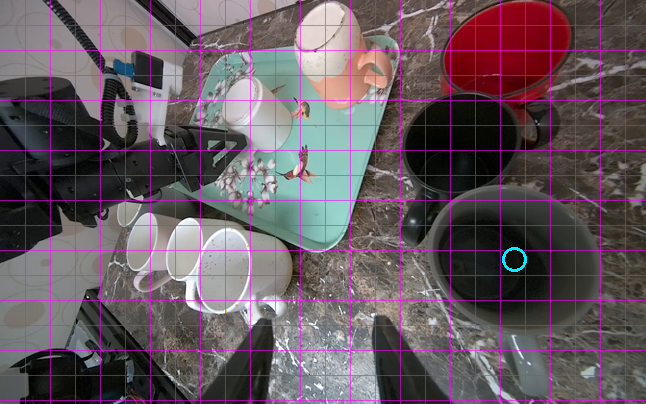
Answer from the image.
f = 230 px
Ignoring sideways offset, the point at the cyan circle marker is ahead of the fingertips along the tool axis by 10 centimeters.
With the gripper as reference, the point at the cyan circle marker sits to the right.
